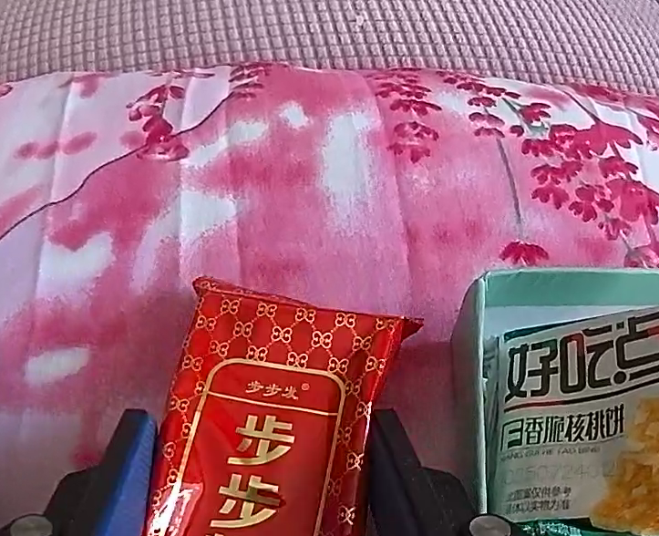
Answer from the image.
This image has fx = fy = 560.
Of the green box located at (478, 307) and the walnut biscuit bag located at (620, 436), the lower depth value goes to the walnut biscuit bag.
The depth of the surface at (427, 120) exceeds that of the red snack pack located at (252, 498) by 0.099 meters.
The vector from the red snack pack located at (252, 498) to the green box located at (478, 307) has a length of 0.064 meters.
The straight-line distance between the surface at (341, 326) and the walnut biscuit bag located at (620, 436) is 0.066 meters.
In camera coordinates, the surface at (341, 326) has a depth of 0.128 meters.
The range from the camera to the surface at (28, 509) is 0.116 meters.
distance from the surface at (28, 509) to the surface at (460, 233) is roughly 0.147 meters
